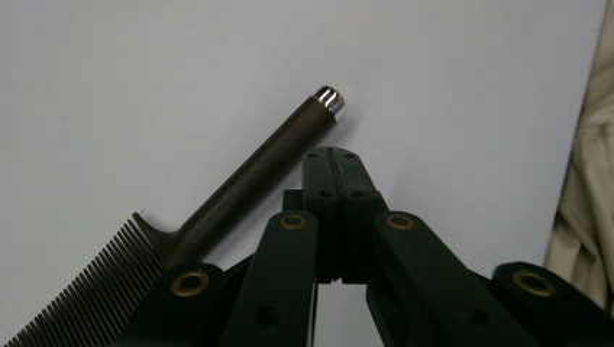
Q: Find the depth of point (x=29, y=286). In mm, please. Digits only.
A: 159
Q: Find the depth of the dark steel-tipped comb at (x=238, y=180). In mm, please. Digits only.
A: 148
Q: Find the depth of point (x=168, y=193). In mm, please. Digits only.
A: 167
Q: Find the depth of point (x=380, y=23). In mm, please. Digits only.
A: 186
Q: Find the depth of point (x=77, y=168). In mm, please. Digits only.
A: 178
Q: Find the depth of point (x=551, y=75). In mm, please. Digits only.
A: 162
